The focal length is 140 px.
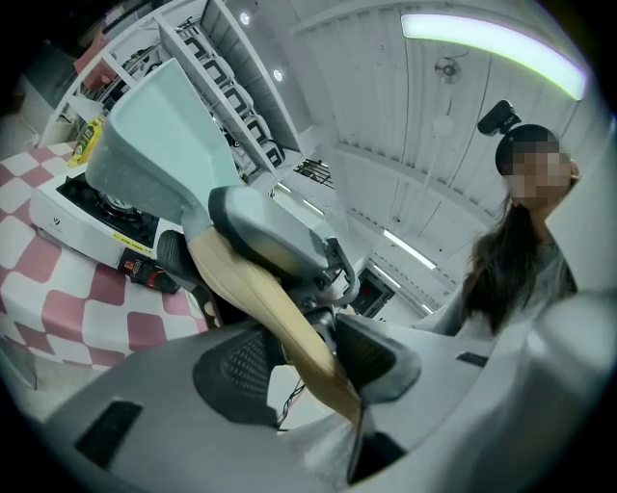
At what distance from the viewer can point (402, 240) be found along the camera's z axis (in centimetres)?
251.2

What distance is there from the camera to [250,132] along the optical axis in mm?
1067

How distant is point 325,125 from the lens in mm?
1951

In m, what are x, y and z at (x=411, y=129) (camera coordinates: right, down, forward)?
(1.191, -1.370, 1.213)

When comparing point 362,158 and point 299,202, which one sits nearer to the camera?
point 362,158

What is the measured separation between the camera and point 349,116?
5.576 ft

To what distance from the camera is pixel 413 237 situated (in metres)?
2.776

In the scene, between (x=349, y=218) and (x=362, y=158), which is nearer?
(x=362, y=158)

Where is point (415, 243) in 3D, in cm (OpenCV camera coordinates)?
(238.0, -7.8, 285.3)

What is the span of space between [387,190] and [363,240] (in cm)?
246.7

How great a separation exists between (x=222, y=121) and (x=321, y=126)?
4.912 feet

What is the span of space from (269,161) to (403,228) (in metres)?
2.918

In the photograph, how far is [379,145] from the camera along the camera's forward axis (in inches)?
70.09

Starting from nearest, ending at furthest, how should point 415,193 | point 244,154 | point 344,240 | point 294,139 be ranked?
1. point 294,139
2. point 244,154
3. point 415,193
4. point 344,240

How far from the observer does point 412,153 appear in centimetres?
146.6

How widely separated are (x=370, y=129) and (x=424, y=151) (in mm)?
818

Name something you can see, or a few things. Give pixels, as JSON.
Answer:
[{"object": "handle", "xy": [281, 309]}, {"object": "pan", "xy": [146, 136]}, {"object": "stove", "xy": [72, 217]}]

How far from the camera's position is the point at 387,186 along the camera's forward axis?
7.696 feet
